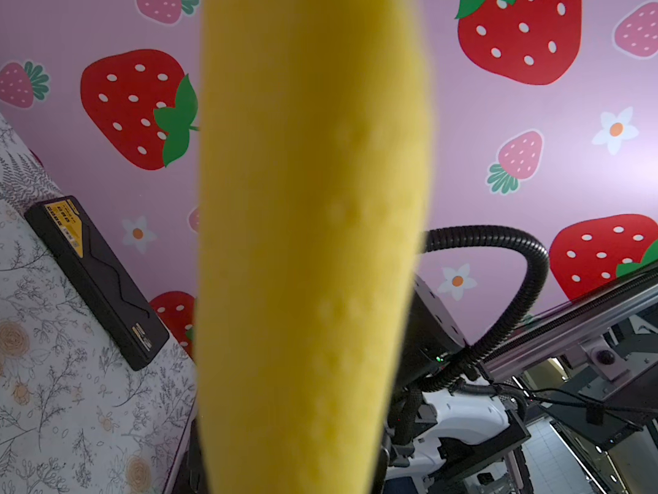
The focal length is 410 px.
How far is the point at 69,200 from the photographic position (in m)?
0.54

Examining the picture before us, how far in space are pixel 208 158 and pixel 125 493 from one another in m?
0.49

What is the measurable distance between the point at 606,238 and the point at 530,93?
0.26 meters

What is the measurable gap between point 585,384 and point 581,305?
125mm

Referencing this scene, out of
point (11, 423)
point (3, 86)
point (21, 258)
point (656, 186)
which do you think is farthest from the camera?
point (656, 186)

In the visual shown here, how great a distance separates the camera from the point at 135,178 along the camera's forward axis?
25.15 inches

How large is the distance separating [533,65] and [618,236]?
29.5 cm

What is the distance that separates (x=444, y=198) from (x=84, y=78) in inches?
23.38

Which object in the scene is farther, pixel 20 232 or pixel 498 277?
pixel 498 277

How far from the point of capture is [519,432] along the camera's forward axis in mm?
486

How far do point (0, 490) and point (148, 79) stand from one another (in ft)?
1.70

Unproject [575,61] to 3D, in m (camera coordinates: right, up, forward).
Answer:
(0.337, 0.243, 0.629)

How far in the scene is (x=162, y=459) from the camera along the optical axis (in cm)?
50.2

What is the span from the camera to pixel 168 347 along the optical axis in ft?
2.07

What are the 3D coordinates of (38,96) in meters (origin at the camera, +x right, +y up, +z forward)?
(-0.462, 0.224, 0.591)

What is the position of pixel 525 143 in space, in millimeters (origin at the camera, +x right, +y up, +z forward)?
(288, 145, 665)

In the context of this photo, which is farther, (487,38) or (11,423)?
(487,38)

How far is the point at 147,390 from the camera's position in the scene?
53.6 centimetres

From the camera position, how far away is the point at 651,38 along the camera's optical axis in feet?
2.06

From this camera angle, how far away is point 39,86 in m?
0.59

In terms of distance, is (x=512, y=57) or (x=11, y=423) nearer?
(x=11, y=423)

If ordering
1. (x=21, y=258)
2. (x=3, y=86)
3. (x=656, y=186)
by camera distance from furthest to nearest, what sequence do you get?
(x=656, y=186) > (x=3, y=86) > (x=21, y=258)

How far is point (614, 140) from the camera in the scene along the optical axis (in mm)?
670
